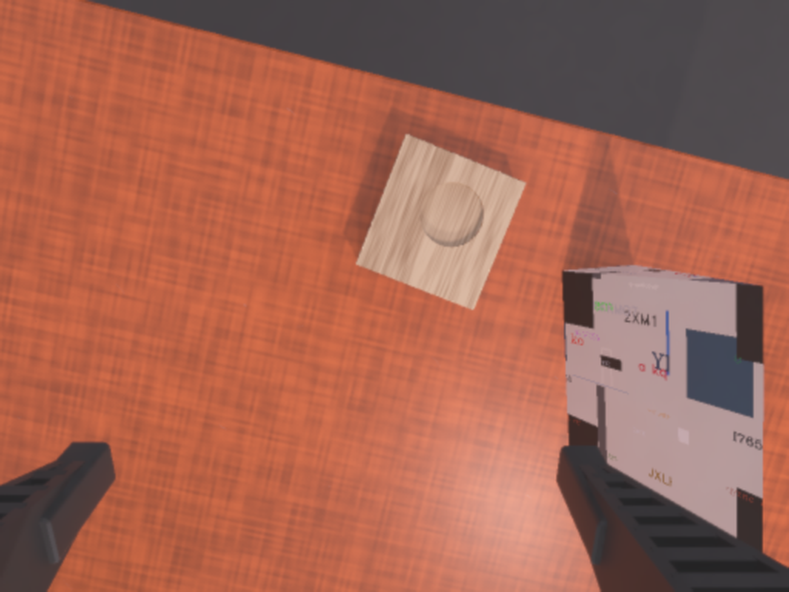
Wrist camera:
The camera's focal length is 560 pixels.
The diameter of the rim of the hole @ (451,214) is 4.1 centimeters.
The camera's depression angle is 83 deg.
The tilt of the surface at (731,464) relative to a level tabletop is 69 deg.
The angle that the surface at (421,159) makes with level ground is 0 deg.
